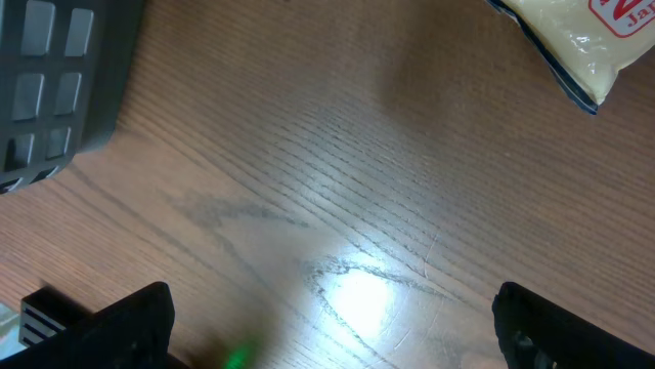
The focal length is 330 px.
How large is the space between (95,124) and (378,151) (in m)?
0.193

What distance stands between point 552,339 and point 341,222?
0.526ft

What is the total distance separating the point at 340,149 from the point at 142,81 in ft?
0.487

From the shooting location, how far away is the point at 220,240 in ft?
0.830

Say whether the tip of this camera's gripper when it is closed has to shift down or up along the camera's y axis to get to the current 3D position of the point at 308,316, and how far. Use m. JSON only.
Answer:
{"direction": "down", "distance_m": 0.065}

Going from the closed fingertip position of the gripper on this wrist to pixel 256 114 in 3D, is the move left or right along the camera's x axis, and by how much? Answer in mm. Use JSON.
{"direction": "left", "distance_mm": 47}

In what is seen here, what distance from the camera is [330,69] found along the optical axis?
19.8cm

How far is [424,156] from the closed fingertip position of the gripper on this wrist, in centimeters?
12.8

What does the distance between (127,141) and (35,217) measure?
139 millimetres

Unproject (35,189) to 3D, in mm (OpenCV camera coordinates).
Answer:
(-258, 3, 289)

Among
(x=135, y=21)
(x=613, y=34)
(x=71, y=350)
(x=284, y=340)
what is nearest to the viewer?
(x=71, y=350)

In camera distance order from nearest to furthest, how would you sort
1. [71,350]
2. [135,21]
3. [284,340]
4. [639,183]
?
[71,350] < [639,183] < [135,21] < [284,340]

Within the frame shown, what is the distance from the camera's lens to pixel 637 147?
169 mm

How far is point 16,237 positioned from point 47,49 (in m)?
0.246

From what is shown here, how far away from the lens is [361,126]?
0.202 m

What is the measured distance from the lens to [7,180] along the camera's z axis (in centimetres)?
18.5

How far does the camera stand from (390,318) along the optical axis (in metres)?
0.234

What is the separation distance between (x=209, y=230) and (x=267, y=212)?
0.053 meters

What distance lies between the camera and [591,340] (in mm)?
63

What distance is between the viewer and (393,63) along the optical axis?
188 millimetres

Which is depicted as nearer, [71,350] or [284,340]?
[71,350]

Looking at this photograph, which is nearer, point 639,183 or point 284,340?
point 639,183

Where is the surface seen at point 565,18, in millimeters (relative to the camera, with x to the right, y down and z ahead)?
(93, -66, 130)

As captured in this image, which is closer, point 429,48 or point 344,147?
point 429,48

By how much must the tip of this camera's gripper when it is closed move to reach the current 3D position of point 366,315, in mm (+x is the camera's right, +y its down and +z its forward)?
(28, 59, 143)

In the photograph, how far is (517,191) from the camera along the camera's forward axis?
0.622ft

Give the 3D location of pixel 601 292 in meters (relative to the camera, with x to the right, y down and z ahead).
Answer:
(0.160, 0.063, 0.193)
